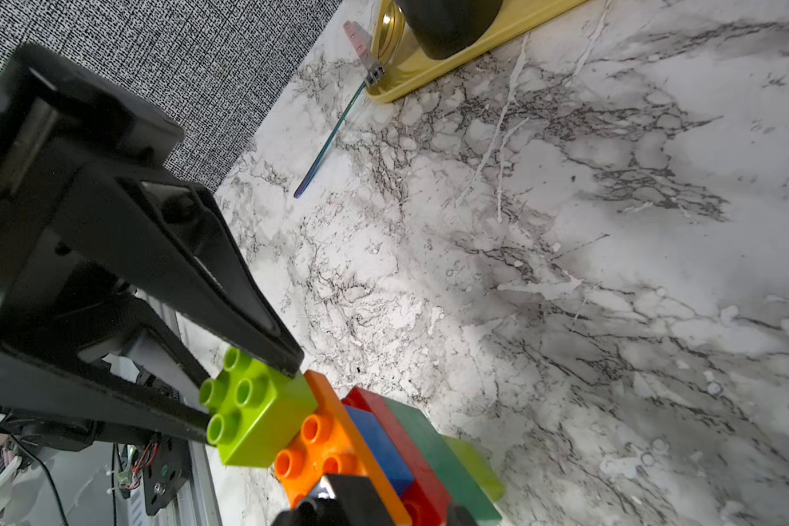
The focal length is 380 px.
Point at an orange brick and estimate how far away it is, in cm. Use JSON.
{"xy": [329, 447], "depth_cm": 13.0}
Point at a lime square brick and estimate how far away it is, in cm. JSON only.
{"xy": [260, 404], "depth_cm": 12.7}
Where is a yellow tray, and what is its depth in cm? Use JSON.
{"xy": [416, 73], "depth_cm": 35.5}
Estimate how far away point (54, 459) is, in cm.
63.6
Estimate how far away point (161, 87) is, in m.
0.56
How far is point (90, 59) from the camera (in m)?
0.51
